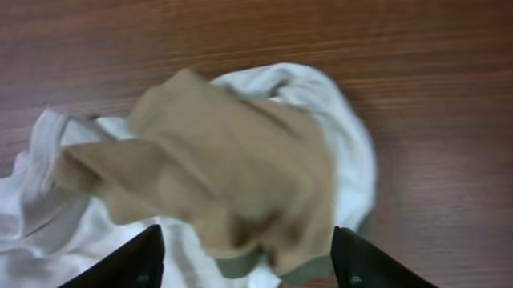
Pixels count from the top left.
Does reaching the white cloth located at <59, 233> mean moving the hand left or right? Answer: left
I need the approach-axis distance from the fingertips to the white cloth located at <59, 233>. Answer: 4.1 cm
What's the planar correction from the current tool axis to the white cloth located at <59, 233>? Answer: left: 11.3 cm / down: 3.8 cm
